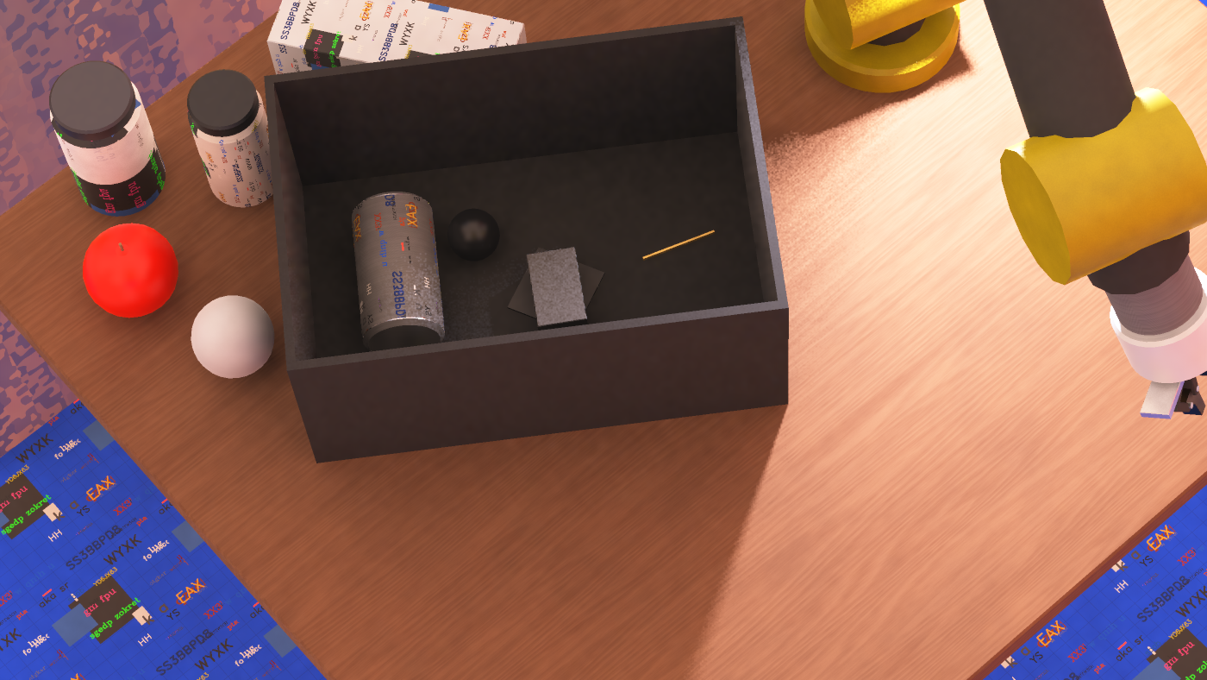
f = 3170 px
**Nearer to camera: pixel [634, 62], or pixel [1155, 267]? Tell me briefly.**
Pixel [1155, 267] is closest.

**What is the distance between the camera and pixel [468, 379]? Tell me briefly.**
8.0 feet or so.

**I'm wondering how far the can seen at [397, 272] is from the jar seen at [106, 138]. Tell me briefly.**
Looks like 0.8 feet.

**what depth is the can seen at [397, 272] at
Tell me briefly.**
Close to 8.3 feet.

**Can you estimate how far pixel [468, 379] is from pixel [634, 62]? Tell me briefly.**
I'd say 1.0 feet.

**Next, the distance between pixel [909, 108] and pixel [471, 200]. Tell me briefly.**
About 1.2 feet.

